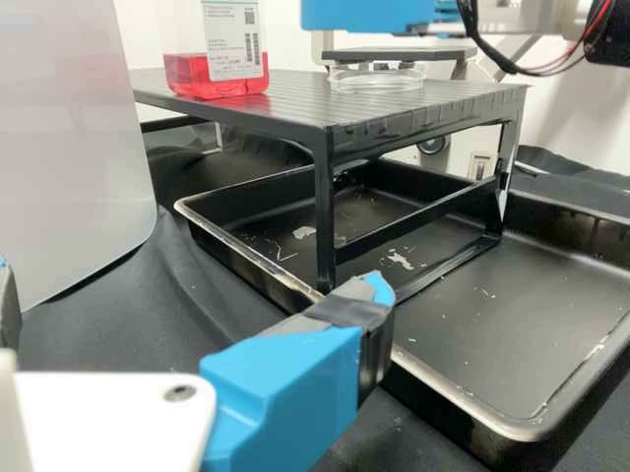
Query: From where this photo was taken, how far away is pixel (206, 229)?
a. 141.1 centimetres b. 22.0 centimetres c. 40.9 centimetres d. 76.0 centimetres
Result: c.
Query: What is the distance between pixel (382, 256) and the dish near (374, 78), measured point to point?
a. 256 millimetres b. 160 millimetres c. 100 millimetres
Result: b.
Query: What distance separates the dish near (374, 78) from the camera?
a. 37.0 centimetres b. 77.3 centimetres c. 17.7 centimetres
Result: a.
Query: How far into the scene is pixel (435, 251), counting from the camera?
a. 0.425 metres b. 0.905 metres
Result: a.
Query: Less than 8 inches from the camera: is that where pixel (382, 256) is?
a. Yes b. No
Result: b.
